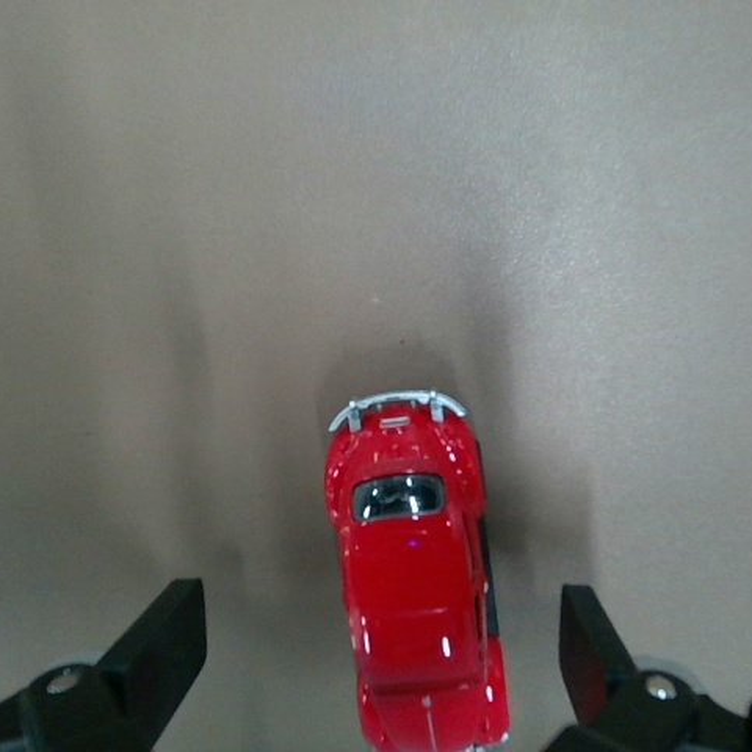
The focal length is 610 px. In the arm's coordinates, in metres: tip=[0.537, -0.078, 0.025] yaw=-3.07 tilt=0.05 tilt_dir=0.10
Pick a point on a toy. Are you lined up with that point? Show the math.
Toy: at (404, 477)
Where the gripper would land: (388, 599)
Gap right in the image ≈ 0.007 m
Gap up in the image ≈ 0.038 m
Image right, in the arm's axes = (cos(yaw), sin(yaw)) = (cos(-3.07), sin(-3.07)) = (-0.997, -0.072)
Image up, in the arm's axes = (-sin(yaw), cos(yaw)) = (0.072, -0.997)
Move = gap right · image right + gap up · image up = 0.007 · (-0.997, -0.072) + 0.038 · (0.072, -0.997) = (-0.004, -0.038) m
Goal = tip + move = (0.537, -0.078) + (-0.004, -0.038) = (0.533, -0.116) m
Length of the move = √((-0.004)² + (-0.038)²) = 0.038 m
Lined up (within 0.02 m)? 0.038 ≥ 0.02, so no
